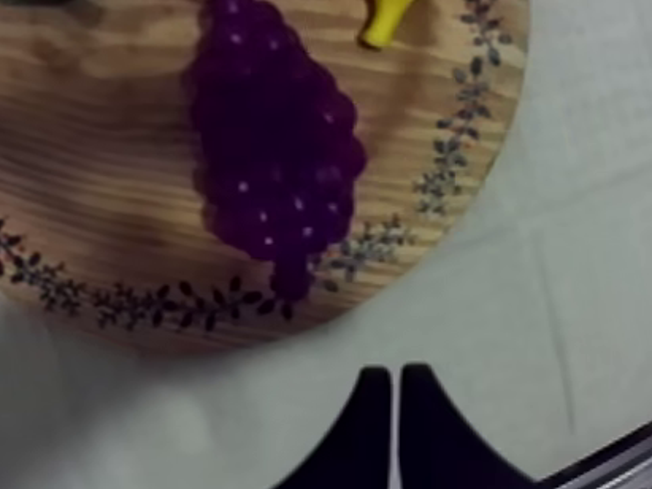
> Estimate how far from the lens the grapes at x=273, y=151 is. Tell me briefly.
About 0.234 meters.
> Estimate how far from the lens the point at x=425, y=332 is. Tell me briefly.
About 0.314 meters.
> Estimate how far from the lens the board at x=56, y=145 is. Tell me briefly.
About 0.272 meters.
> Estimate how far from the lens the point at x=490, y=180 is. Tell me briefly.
About 0.303 meters.
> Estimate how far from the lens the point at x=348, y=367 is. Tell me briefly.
About 0.312 meters.
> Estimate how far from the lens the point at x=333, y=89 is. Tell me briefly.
About 0.241 meters.
